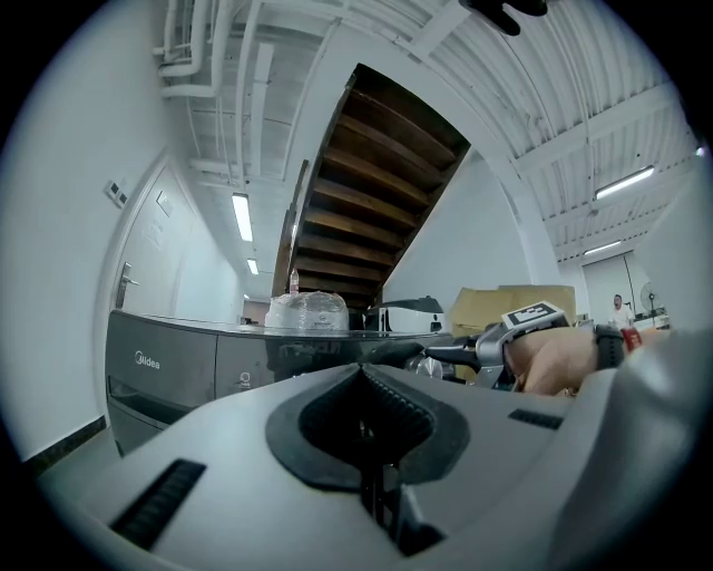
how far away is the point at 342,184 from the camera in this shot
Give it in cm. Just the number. 139.2
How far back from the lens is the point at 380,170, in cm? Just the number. 133.2
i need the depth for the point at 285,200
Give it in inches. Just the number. 75.6
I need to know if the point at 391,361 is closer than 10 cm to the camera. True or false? False
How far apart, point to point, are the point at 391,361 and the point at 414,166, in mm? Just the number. 1675
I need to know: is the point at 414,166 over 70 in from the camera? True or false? False
